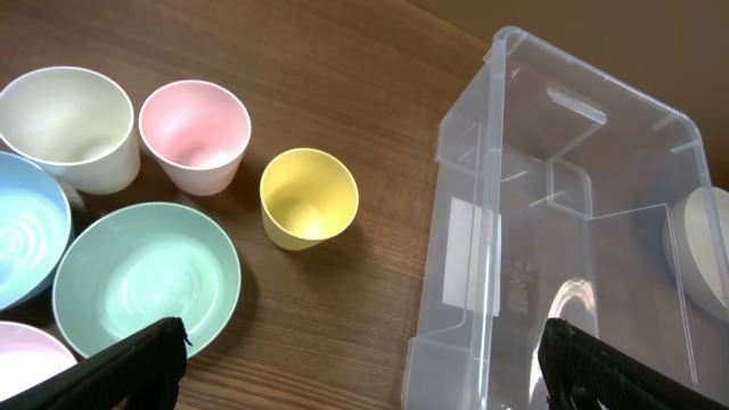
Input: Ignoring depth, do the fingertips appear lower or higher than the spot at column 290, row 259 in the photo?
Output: Lower.
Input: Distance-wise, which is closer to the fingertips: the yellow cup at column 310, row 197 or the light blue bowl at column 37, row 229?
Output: yellow cup
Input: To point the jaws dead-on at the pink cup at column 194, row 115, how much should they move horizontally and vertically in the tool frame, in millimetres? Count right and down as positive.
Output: -145, -3
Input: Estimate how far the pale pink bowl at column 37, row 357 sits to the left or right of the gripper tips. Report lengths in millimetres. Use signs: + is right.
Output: -228
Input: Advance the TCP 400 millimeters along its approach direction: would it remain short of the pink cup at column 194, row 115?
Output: No.
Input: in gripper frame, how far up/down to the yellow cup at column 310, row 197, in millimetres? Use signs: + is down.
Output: 78
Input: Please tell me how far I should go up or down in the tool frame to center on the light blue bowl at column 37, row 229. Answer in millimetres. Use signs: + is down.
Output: 71
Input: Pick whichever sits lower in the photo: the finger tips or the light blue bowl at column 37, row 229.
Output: The finger tips.
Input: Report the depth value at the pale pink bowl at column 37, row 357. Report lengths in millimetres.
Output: 255
